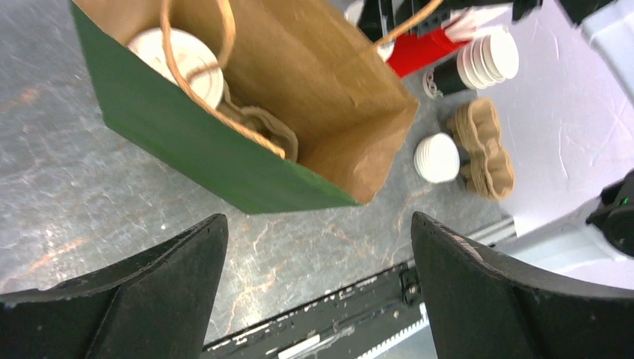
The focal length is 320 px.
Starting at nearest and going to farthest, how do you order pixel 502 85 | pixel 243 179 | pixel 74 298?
pixel 74 298 < pixel 243 179 < pixel 502 85

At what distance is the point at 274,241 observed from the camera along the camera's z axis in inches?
18.85

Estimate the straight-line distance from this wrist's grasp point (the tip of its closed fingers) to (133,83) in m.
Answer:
0.156

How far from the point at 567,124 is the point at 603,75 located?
0.107 meters

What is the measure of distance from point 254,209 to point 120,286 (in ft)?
1.116

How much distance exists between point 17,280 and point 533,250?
60.7 centimetres

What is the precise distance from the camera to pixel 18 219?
1.099 ft

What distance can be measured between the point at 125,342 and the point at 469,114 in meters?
0.691

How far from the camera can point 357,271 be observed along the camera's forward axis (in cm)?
55.1

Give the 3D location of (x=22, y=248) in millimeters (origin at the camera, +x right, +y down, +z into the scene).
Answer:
(-313, 71, 334)

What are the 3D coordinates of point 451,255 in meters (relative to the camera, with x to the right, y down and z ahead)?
(0.041, 0.024, 0.102)

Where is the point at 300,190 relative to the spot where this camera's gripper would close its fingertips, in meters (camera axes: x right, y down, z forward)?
(-0.014, -0.011, 0.100)

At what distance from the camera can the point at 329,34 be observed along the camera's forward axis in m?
0.261

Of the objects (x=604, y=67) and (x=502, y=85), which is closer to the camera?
(x=604, y=67)

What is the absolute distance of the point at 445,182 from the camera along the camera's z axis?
0.692 metres

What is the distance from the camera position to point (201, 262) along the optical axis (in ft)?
0.381

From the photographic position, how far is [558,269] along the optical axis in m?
0.420

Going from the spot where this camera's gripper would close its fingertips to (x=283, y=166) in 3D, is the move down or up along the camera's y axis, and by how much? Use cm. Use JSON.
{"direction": "up", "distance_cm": 2.8}

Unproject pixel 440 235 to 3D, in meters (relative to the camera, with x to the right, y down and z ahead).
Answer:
(0.042, 0.019, 0.113)

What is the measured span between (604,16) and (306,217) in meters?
0.404

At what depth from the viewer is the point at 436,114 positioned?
2.295 feet

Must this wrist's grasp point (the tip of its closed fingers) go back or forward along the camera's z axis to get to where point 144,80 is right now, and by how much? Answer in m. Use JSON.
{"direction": "forward", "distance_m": 0.043}

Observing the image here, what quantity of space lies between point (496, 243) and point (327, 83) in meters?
0.658

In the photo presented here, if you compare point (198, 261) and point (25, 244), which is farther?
point (25, 244)

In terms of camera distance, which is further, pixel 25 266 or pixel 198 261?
pixel 25 266

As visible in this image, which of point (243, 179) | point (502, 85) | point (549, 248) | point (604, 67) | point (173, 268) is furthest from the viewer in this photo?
point (502, 85)

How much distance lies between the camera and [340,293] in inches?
20.80
